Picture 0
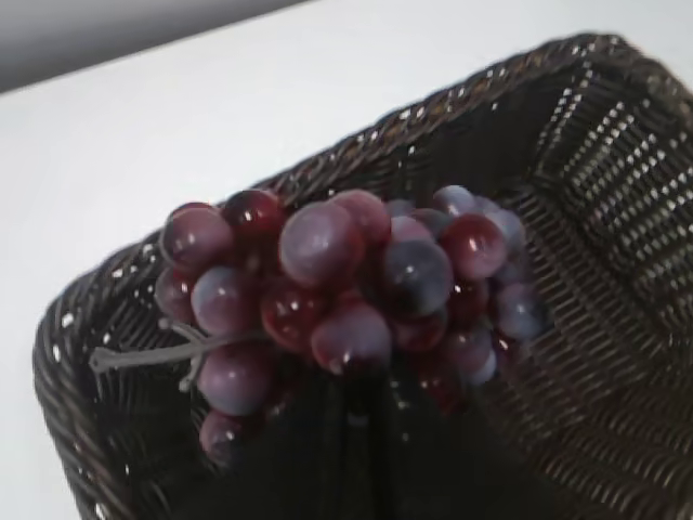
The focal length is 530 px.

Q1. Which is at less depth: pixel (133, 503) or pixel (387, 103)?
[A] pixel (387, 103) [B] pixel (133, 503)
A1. [B]

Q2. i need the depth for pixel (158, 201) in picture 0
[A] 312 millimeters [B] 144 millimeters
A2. [A]

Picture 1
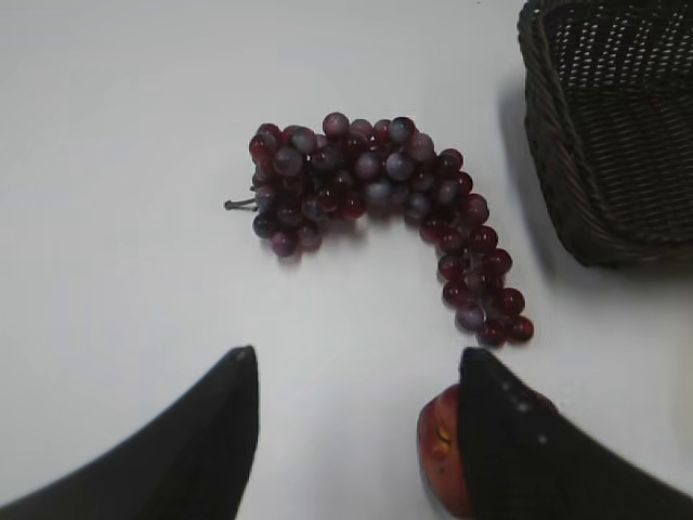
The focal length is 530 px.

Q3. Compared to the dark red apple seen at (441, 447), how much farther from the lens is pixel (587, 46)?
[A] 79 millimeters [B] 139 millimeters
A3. [A]

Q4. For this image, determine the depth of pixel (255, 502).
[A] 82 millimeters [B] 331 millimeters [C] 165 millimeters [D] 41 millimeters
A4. [B]

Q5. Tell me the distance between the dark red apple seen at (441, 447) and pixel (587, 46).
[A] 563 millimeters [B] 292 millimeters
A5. [B]

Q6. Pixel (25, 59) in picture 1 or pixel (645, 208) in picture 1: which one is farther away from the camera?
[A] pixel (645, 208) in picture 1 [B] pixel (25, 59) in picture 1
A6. [B]

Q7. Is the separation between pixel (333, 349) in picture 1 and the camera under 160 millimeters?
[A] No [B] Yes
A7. [A]

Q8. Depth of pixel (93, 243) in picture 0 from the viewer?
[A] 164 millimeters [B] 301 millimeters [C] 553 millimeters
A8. [B]

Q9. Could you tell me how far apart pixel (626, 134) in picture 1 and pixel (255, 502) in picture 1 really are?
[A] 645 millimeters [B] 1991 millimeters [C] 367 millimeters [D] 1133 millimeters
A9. [C]

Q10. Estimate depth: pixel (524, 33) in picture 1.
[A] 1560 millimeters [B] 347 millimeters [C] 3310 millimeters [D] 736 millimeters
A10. [B]

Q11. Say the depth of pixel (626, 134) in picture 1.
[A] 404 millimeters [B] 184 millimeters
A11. [A]

